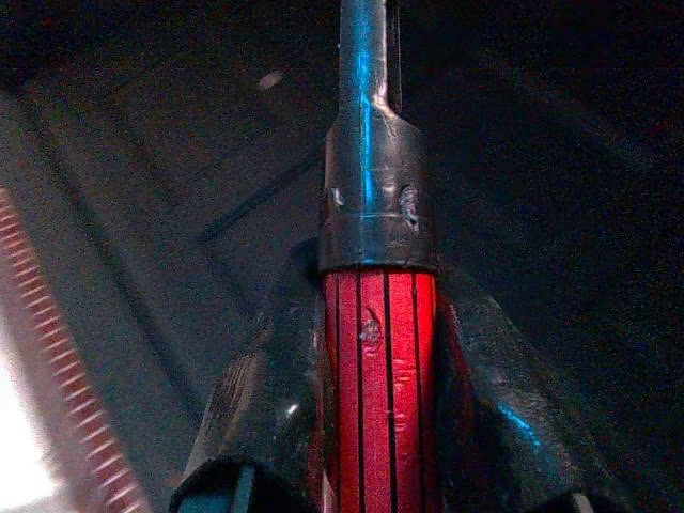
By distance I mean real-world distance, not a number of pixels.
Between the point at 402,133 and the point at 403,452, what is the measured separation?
5.5 cm

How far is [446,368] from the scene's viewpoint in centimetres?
7.0

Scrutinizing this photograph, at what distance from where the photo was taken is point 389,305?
0.07m

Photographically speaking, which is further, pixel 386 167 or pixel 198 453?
pixel 386 167

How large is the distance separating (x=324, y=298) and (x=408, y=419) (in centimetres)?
2.4

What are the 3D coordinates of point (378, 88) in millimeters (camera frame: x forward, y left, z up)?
(83, -6, 32)

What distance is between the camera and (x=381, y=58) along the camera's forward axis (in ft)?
0.28

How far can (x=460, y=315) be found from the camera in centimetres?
7.1

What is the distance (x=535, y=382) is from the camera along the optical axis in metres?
0.06

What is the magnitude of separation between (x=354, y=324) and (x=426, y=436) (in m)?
0.02

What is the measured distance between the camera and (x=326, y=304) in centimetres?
7.5

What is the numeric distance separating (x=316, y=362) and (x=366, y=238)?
2.2 centimetres

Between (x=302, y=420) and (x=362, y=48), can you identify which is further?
(x=362, y=48)

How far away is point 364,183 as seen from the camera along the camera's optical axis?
0.08 m

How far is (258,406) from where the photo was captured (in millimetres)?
57

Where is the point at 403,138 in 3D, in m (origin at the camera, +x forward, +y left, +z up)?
(0.080, -0.010, 0.022)

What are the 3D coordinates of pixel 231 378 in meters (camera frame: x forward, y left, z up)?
(0.062, 0.017, -0.017)

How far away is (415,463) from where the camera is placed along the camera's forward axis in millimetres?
67
